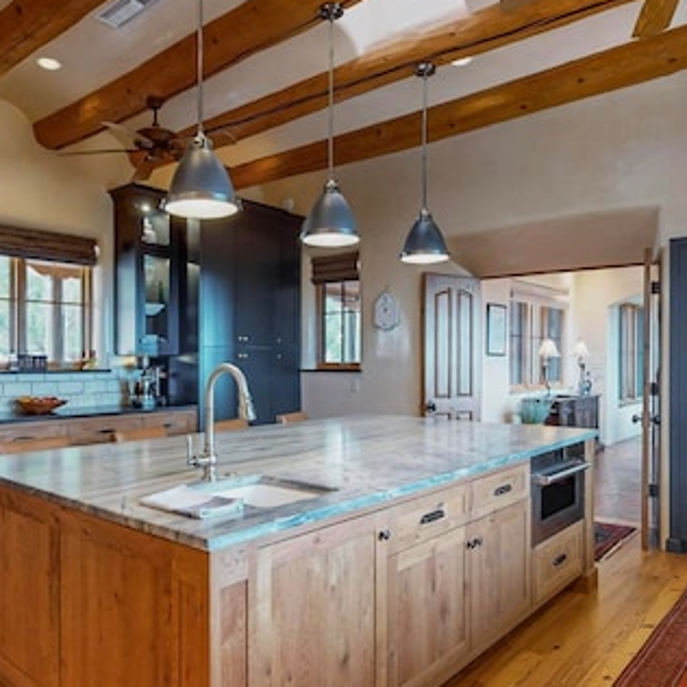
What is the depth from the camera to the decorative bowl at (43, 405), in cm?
459.4
